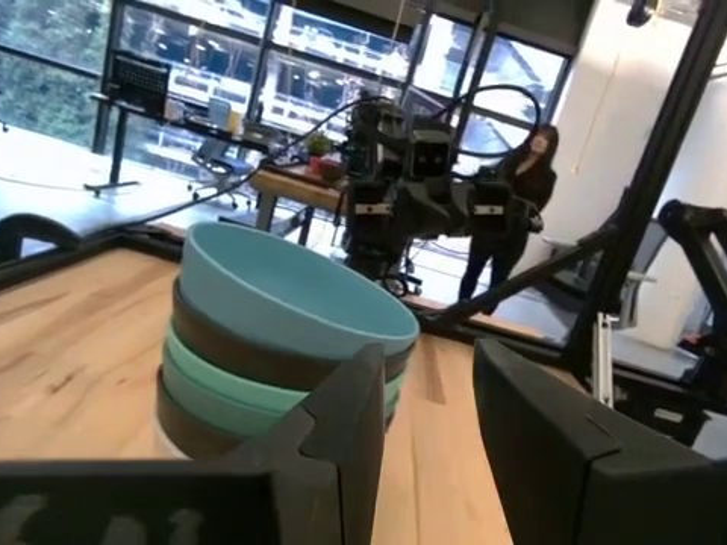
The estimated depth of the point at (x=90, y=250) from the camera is 67.5 cm.
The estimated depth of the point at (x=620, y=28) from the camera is 422.8 cm.
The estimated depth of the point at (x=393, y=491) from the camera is 38.8 cm.
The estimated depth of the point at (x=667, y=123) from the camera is 66.6 cm.
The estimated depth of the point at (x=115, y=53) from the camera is 434.0 cm.
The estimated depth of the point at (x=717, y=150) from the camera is 415.8 cm.
